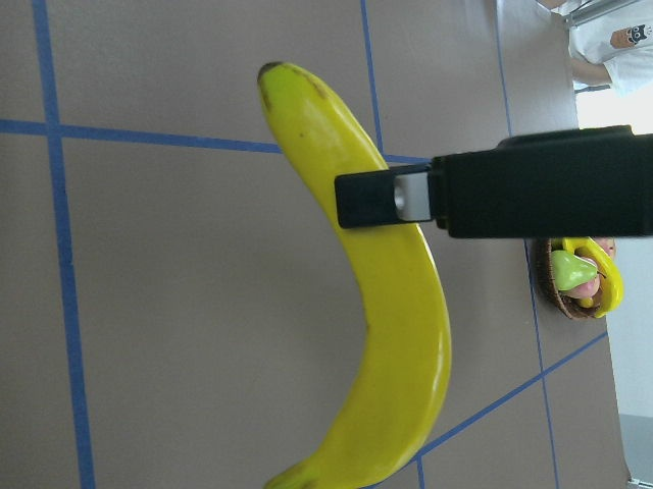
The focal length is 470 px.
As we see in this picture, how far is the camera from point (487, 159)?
0.140 m

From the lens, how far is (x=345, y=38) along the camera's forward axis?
609 millimetres

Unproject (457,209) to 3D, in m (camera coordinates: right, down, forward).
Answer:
(0.041, -0.012, 0.147)

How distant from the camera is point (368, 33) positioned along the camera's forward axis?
64.3 cm

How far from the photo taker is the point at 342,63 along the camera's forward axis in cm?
59.9

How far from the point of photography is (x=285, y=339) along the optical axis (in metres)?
0.494

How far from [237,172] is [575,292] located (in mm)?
750

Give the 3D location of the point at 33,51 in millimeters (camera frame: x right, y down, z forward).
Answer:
(-223, -149, 359)

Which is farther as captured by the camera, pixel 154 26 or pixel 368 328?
pixel 154 26

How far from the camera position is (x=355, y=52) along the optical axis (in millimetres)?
619

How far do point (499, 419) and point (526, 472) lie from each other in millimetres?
135

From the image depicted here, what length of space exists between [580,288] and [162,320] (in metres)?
0.812

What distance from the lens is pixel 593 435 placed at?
3.435 ft

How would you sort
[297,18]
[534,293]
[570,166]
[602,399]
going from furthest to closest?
1. [602,399]
2. [534,293]
3. [297,18]
4. [570,166]

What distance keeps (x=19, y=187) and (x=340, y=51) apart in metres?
0.406

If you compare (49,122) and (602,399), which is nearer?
(49,122)

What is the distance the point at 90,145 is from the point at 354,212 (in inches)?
11.55

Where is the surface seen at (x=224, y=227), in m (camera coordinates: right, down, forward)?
(-0.098, -0.018, 0.459)

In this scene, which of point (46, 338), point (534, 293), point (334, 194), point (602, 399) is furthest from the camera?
point (602, 399)

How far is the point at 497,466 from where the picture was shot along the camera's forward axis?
757 mm

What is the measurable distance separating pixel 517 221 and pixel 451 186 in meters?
0.023

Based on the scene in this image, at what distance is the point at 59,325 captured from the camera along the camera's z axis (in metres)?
0.353

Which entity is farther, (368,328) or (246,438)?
(246,438)
